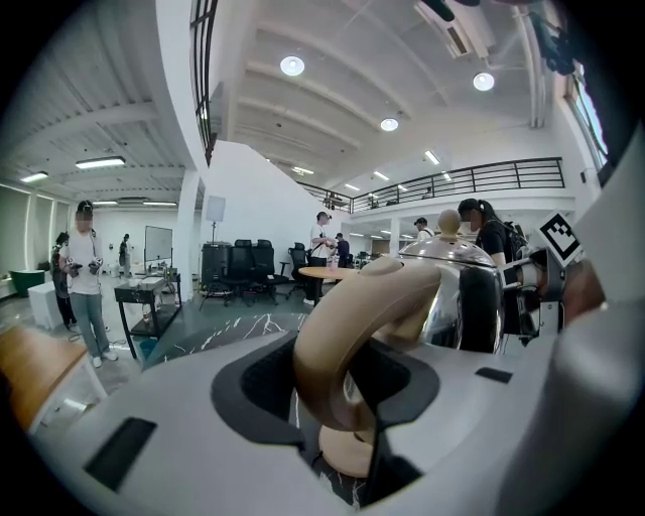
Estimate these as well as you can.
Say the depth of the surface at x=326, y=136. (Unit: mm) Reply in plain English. The surface at x=326, y=136 sits 5473 millimeters from the camera.
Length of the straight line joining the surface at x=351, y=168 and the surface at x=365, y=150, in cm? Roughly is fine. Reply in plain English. The estimated distance from the surface at x=365, y=150 to the surface at x=351, y=168 is 109 centimeters.
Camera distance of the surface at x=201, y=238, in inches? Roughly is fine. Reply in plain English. Relative to the camera, the surface at x=201, y=238 sits at a depth of 110 inches.
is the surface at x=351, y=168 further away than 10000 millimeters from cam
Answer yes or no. No.
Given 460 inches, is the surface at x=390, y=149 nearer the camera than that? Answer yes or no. Yes.
